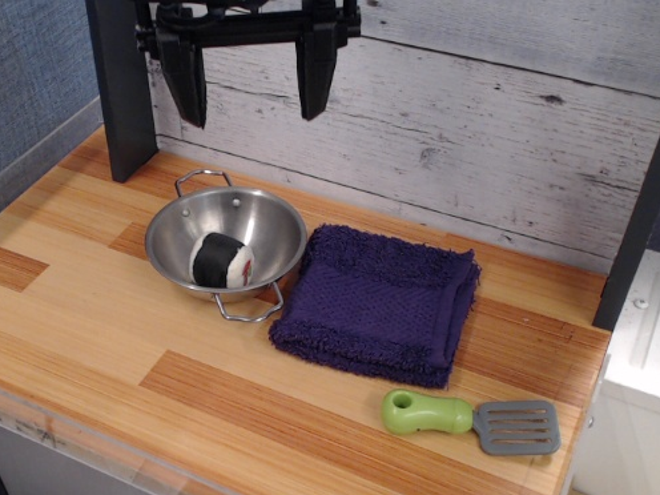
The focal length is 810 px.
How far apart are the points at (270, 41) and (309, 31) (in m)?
0.02
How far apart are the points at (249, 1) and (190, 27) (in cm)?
3.3
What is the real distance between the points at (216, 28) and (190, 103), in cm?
3.7
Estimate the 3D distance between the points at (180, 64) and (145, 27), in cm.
2.2
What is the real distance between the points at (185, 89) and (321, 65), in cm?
6.4
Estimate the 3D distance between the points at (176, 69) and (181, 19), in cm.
2.3
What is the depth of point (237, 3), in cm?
34.3
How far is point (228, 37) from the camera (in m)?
0.36
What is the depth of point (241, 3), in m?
0.34
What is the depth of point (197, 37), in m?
0.36
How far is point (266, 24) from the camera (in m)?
0.36
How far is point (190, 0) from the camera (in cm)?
34.6
